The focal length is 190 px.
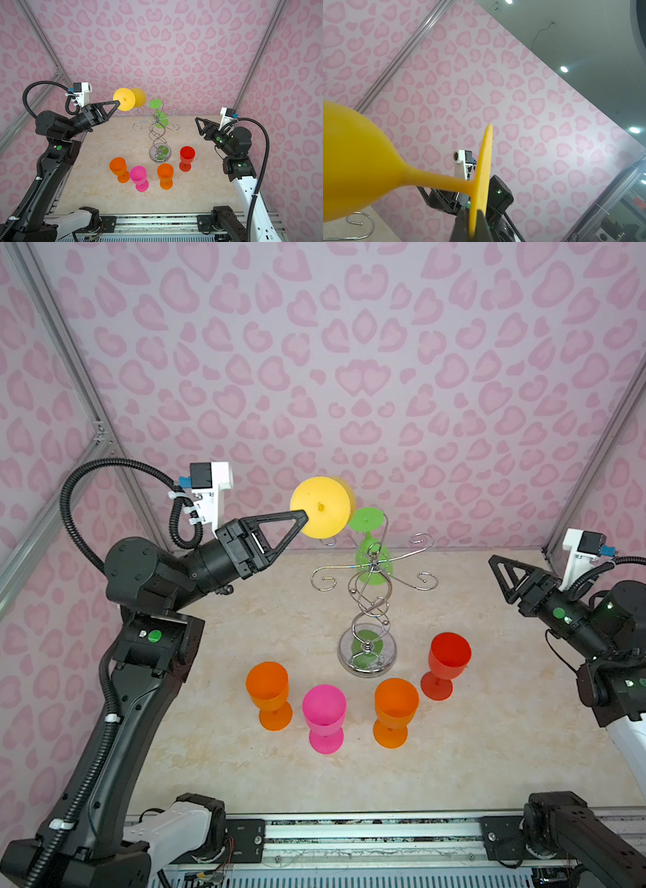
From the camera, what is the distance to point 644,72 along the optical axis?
2152 millimetres

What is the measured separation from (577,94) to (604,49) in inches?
72.15

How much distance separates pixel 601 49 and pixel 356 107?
8.293ft

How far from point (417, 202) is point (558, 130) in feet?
2.259

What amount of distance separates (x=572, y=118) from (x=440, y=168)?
60.7cm

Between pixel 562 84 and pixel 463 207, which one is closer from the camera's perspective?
pixel 463 207

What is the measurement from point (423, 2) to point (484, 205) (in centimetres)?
83.1

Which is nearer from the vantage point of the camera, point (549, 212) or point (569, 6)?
point (549, 212)

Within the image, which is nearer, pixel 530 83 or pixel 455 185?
pixel 455 185

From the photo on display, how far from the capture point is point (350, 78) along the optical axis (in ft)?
2.209

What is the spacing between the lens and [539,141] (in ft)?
2.735

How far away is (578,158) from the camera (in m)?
0.825

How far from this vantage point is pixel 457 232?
7.7cm

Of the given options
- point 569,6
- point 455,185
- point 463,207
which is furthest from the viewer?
point 569,6

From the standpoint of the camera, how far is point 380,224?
29.23 inches

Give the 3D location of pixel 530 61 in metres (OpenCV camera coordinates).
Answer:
(0.196, -0.243, 0.835)

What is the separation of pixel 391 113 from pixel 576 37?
236.2 cm

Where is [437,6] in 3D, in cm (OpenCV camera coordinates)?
(-21.3, -47.6, 79.9)

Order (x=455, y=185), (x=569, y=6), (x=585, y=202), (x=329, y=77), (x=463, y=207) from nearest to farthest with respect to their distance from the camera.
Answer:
1. (x=455, y=185)
2. (x=463, y=207)
3. (x=329, y=77)
4. (x=585, y=202)
5. (x=569, y=6)

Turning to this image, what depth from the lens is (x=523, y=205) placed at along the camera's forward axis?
83.0 centimetres

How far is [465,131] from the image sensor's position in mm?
839

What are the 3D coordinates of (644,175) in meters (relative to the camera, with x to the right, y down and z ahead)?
(0.611, 0.195, 0.782)

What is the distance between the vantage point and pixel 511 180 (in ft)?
2.737
